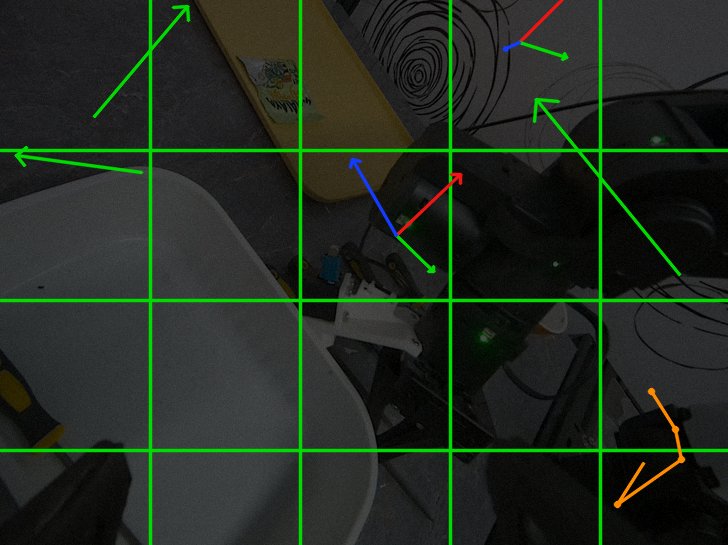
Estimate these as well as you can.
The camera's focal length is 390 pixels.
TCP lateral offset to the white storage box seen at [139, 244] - 124 mm to the left.
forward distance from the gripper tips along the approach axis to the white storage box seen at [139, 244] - 193 mm.
